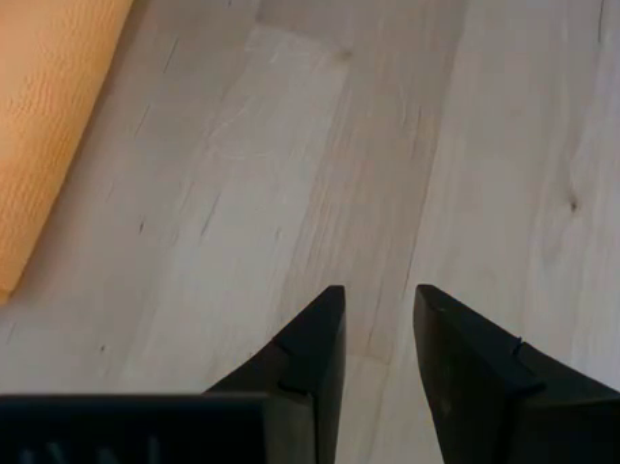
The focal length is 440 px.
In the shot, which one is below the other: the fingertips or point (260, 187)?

the fingertips

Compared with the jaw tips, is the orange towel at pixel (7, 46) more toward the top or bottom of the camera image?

top

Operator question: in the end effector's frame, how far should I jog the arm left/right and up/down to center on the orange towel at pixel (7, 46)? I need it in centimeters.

14.8 centimeters to the left, 6.7 centimeters up

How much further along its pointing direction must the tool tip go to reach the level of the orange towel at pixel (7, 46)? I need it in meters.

0.101 meters

